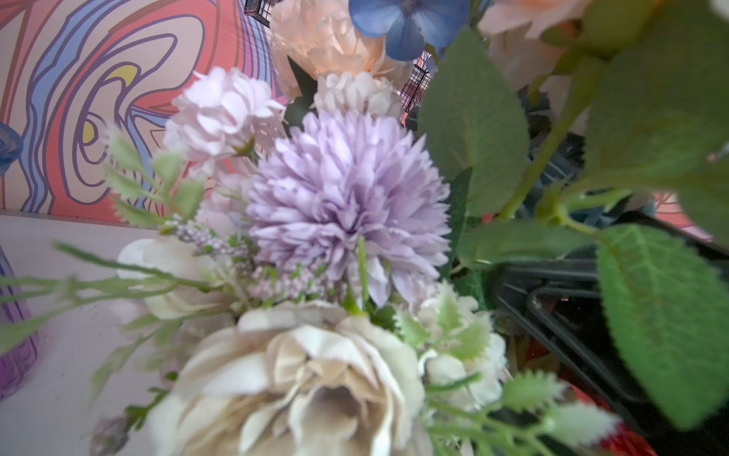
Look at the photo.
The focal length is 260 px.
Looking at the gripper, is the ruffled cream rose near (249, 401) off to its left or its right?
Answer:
Left
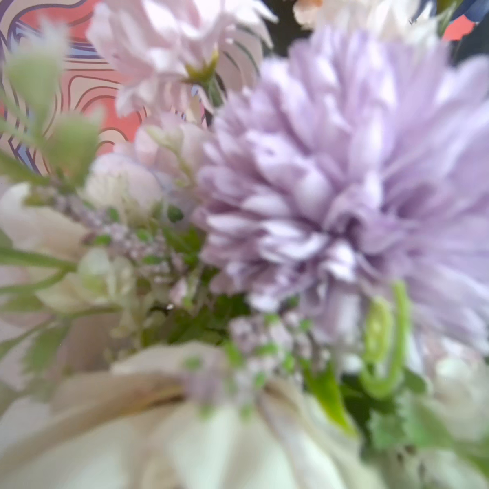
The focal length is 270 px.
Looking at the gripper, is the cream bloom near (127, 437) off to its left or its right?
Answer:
Left
